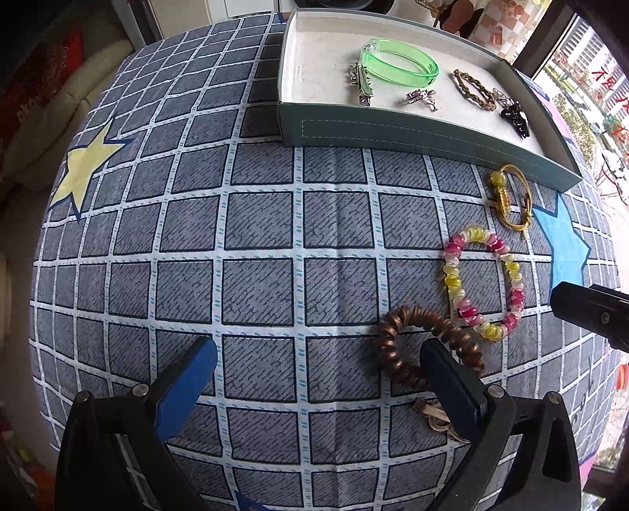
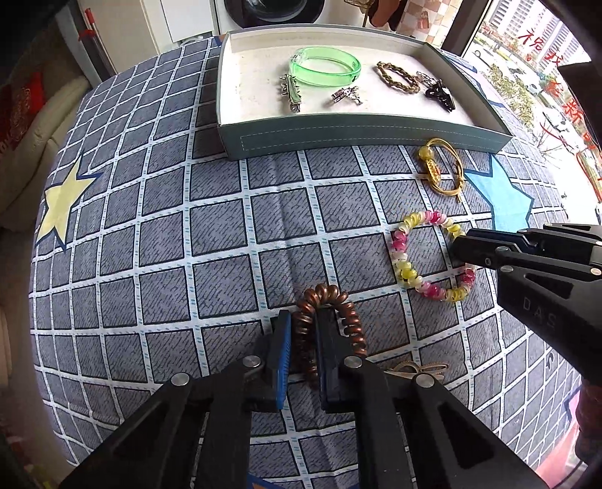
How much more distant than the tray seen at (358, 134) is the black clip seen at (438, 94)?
2.9 centimeters
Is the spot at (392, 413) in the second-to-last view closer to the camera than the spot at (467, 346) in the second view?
yes
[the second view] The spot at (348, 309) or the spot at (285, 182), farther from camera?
the spot at (285, 182)
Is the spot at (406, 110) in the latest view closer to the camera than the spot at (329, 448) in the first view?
no
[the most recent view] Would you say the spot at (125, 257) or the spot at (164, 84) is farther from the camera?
the spot at (164, 84)
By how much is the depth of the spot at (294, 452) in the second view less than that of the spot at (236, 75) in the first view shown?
5.4 centimeters
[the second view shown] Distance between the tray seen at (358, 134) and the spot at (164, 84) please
24.4 centimeters
